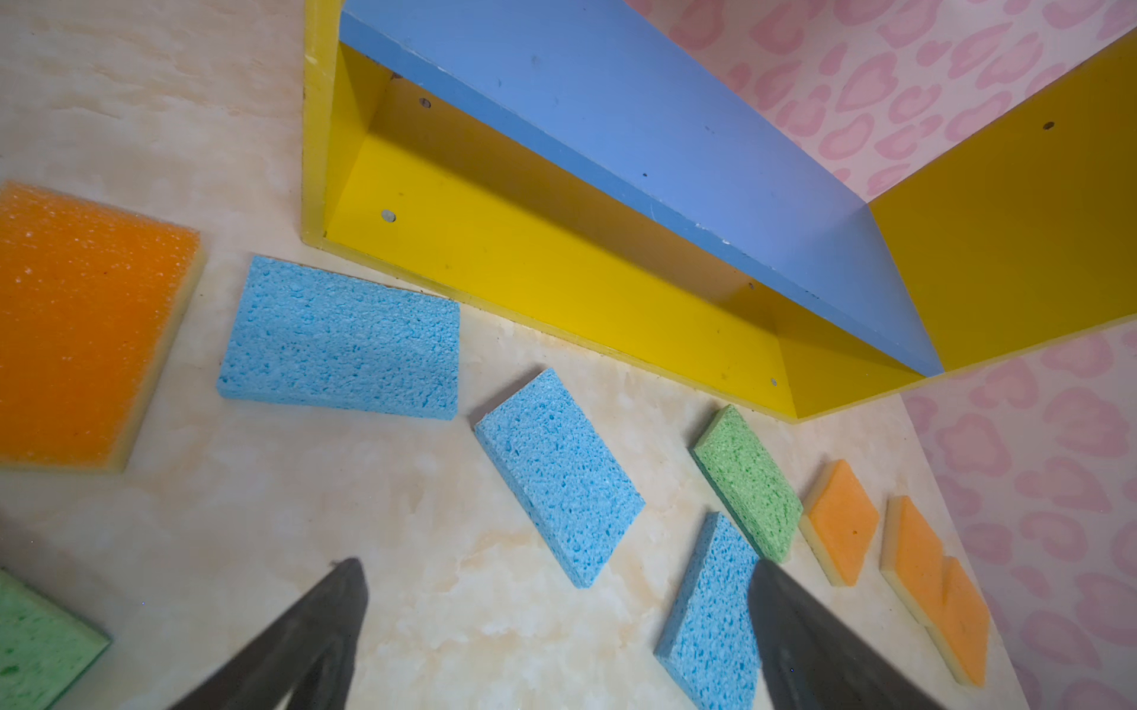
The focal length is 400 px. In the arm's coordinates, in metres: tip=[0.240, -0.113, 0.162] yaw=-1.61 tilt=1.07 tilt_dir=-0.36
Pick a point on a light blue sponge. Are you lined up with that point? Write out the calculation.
Light blue sponge: pixel (708, 646)
Spot straight below the gripper: (400, 592)
Offset right in the picture ≈ 0.207 m
Offset up in the picture ≈ -0.032 m
Picture right, in the arm's axes = (cos(yaw), sin(yaw)) = (cos(-1.61), sin(-1.61)) = (-0.039, -0.999)
Picture up, in the arm's axes = (-sin(yaw), cos(yaw)) = (0.999, -0.039)
Move = offset right · picture right + offset up · picture up = 0.207 · (-0.039, -0.999) + (-0.032) · (0.999, -0.039) = (-0.040, -0.206) m
New position = tip + move = (0.240, -0.113) + (-0.040, -0.206) = (0.200, -0.319) m
Length of the move = √((-0.040)² + (-0.206)²) = 0.210 m
Lined up (within 0.02 m)? 0.210 ≥ 0.02, so no
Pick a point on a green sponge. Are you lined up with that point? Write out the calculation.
Green sponge: pixel (732, 457)
Spot straight below the gripper: (400, 592)
Offset right in the picture ≈ 0.263 m
Offset up in the picture ≈ 0.096 m
Picture right, in the arm's axes = (cos(yaw), sin(yaw)) = (cos(-1.61), sin(-1.61)) = (-0.039, -0.999)
Picture up, in the arm's axes = (-sin(yaw), cos(yaw)) = (0.999, -0.039)
Move = offset right · picture right + offset up · picture up = 0.263 · (-0.039, -0.999) + 0.096 · (0.999, -0.039) = (0.086, -0.266) m
New position = tip + move = (0.240, -0.113) + (0.086, -0.266) = (0.326, -0.379) m
Length of the move = √(0.086² + (-0.266)²) = 0.280 m
Lined up (within 0.02 m)? 0.280 ≥ 0.02, so no
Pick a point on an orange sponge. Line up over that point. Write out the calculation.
Orange sponge: pixel (100, 270)
Spot straight below the gripper: (400, 592)
Offset right in the picture ≈ -0.161 m
Offset up in the picture ≈ 0.122 m
Picture right, in the arm's axes = (cos(yaw), sin(yaw)) = (cos(-1.61), sin(-1.61)) = (-0.039, -0.999)
Picture up, in the arm's axes = (-sin(yaw), cos(yaw)) = (0.999, -0.039)
Move = offset right · picture right + offset up · picture up = -0.161 · (-0.039, -0.999) + 0.122 · (0.999, -0.039) = (0.128, 0.156) m
New position = tip + move = (0.240, -0.113) + (0.128, 0.156) = (0.368, 0.043) m
Length of the move = √(0.128² + 0.156²) = 0.202 m
Lined up before moving (within 0.02 m)? 0.202 ≥ 0.02, so no
